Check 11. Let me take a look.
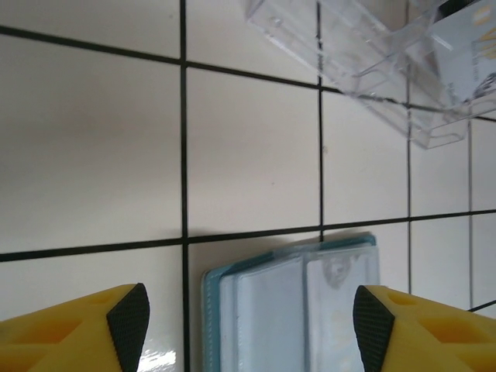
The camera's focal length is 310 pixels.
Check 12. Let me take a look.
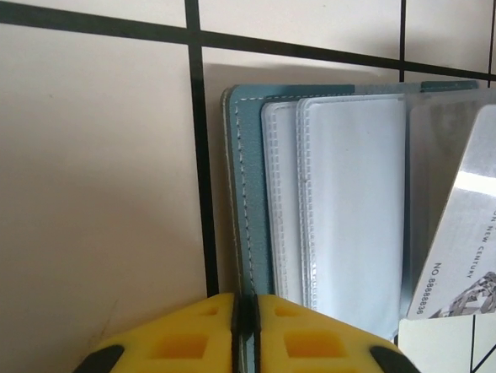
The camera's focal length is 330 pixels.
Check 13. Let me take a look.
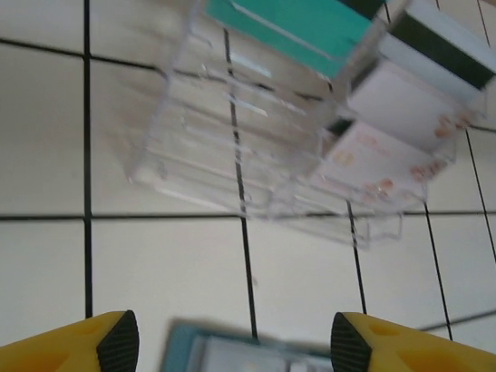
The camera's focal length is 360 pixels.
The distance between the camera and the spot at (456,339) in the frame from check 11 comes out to 68 millimetres.
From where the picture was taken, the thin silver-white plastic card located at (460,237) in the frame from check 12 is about 116 millimetres away.
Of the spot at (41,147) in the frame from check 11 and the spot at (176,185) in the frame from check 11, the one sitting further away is the spot at (176,185) in the frame from check 11.
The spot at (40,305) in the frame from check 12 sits 69 millimetres from the camera.
